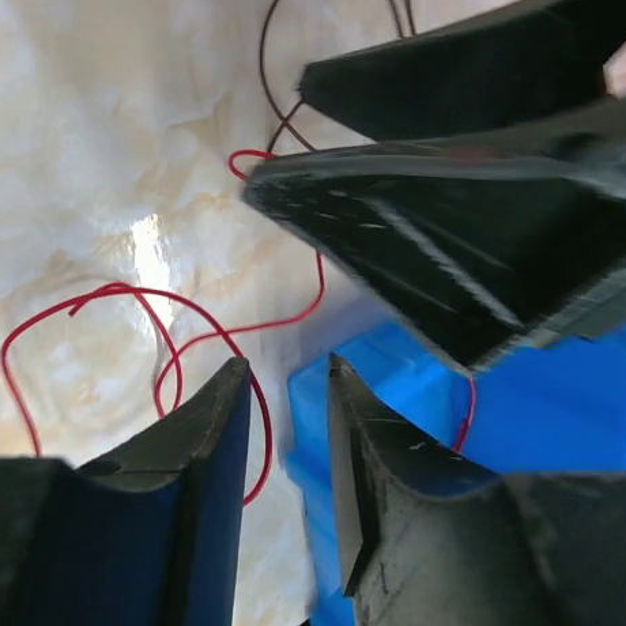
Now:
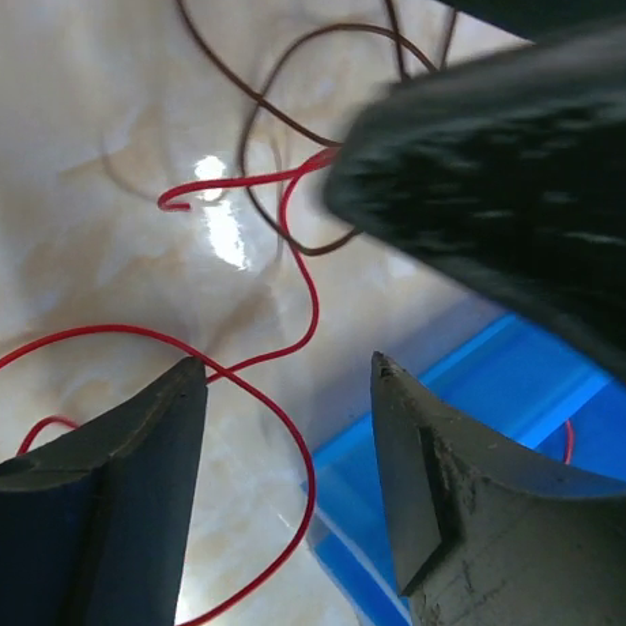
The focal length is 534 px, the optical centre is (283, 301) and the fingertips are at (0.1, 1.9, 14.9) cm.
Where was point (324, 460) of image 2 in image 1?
[297, 379]
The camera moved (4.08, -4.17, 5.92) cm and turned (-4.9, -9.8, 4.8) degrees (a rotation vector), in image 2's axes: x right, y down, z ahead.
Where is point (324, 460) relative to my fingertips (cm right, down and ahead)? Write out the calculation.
In image 1: (297, 379)
Lens distortion: small
Corrected for the turn = (297, 379) rotated by (4.9, 9.8, -4.8) degrees = (394, 329)
Disparity in y = 329 - 460 = -131 px
Pixels from centre = 329 - 301 = 28 px
Depth = (focal length * move down - pixels from centre * move ahead) / disparity = (534 * (-4.17) - 28 * 5.92) / (-131) = (-2226.78 - 165.76) / (-131) = -2392.54 / (-131) = 18.3 cm
Right of the camera = (x - centre x) * depth / focal length = (324 - 283) * 18.3 / 534 = 1.4 cm
Down from the camera = (y - centre y) * depth / focal length = (460 - 301) * 18.3 / 534 = 5.4 cm
Offset = (right, down, depth) - fingertips = (1.4, 5.4, 18.3) - (0.1, 1.9, 14.9) = (1.3, 3.5, 3.4) cm
Between the fingers? no
